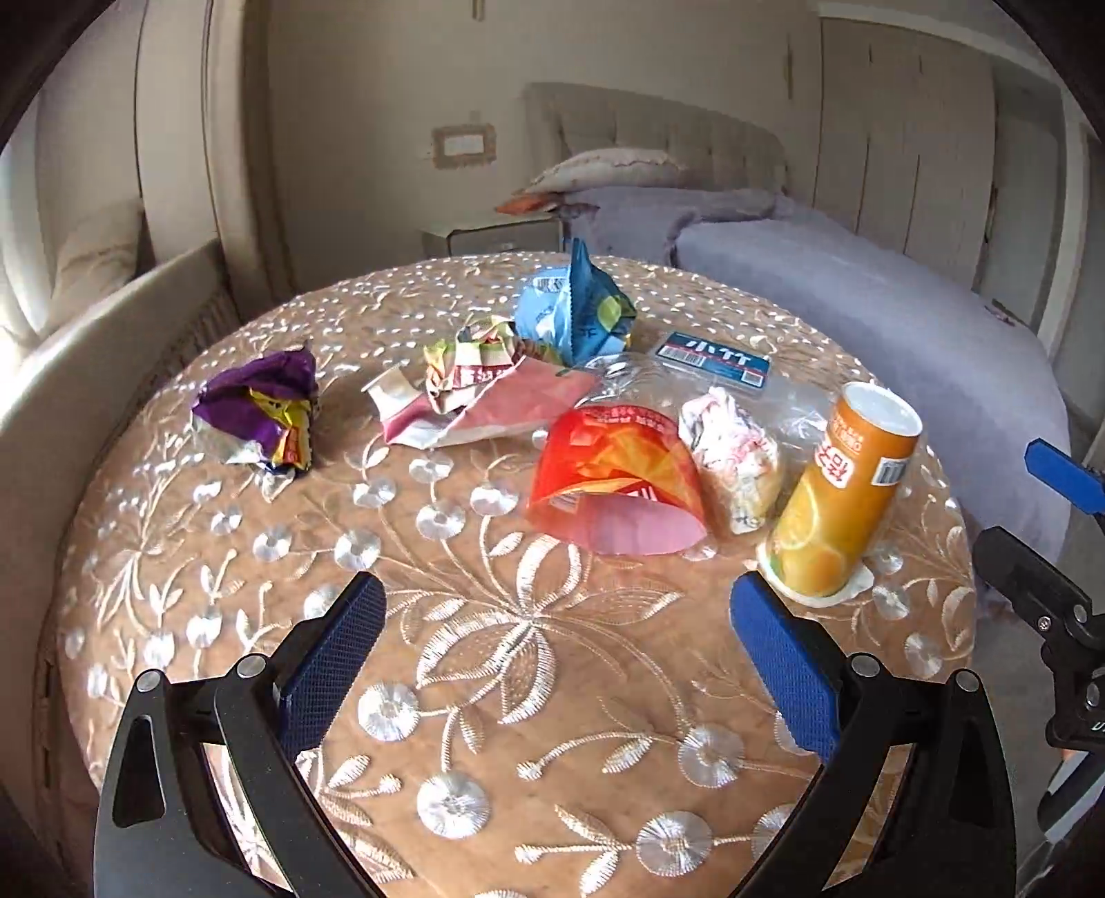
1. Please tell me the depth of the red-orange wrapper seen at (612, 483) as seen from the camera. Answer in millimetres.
158 millimetres
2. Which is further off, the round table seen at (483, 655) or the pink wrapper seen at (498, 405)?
the pink wrapper
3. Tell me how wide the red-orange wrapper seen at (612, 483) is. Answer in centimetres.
7.1 centimetres
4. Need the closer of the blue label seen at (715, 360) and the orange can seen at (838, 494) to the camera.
the orange can
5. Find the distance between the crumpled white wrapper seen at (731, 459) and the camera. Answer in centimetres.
16.8 centimetres
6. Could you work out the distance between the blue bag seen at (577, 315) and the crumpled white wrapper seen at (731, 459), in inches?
5.8 inches
